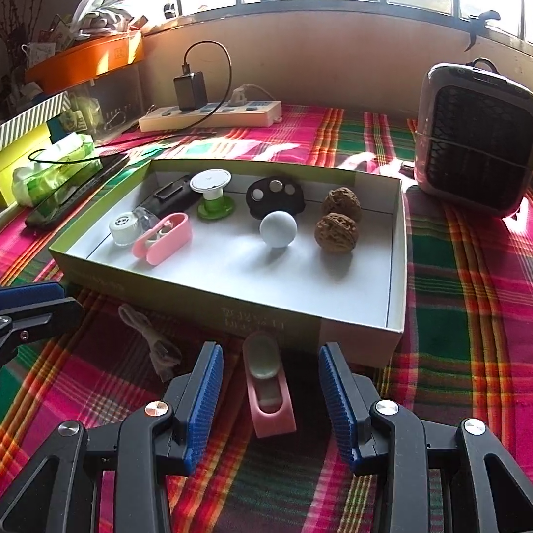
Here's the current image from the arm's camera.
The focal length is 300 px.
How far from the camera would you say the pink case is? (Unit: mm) 208 mm
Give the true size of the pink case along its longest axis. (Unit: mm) 50 mm
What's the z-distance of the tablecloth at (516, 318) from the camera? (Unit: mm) 155 mm
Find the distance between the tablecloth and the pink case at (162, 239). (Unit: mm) 258 mm
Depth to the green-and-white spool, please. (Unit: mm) 234 mm
